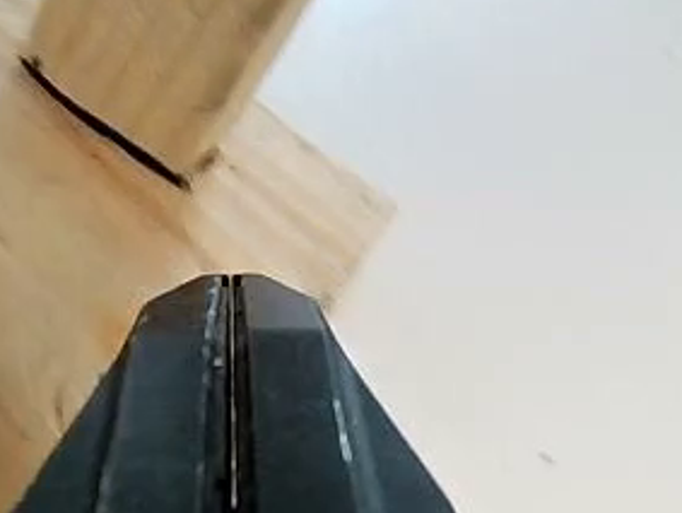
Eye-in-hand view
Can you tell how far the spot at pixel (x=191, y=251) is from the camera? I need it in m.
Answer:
0.134
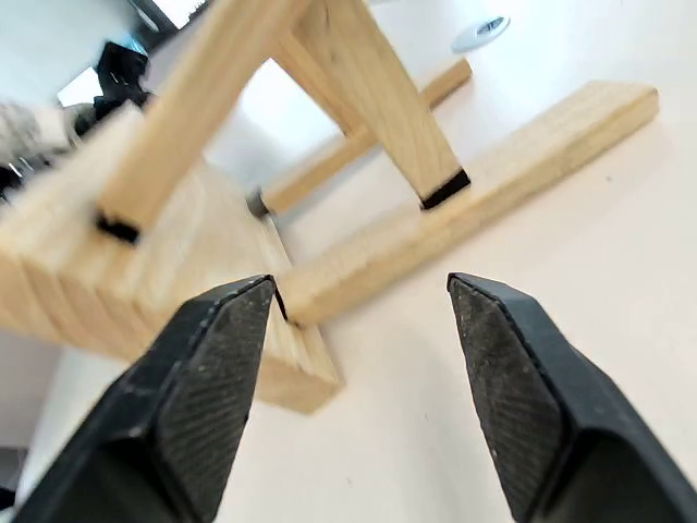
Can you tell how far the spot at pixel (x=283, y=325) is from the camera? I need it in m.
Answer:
0.179
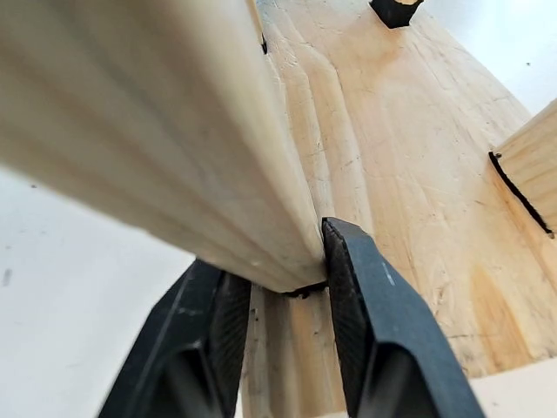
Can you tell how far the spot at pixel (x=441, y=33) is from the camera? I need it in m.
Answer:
0.185
